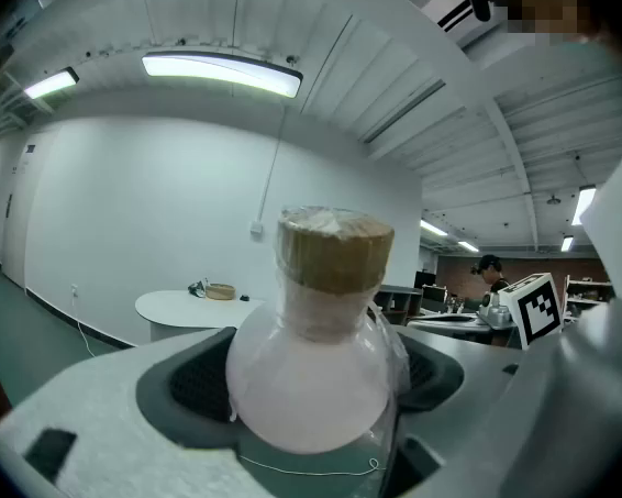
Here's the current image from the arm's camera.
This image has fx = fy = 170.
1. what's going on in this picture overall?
a gripper camera is looking at a pale, rounded bottle with a brown top wrapped in clear plastic, right up close between the dark jaws. behind it is a big indoor room with white walls and long ceiling lights. someone is over by a desk on the right.
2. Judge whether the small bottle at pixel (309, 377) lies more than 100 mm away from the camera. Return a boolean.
false
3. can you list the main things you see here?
there's a flask-like bottle with a wrapped brown top, dark gripper jaws, a rounded white table with a few items on it, a cube with a black and white marker, ceiling lights and a person in the background.
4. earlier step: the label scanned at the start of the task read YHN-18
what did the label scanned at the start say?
the label read YHN-18.
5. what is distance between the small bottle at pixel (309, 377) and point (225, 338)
47 mm
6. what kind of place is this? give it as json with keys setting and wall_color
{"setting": "indoor workspace or lab", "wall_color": "mostly white"}
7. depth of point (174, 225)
1083 mm
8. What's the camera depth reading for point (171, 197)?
1069 mm
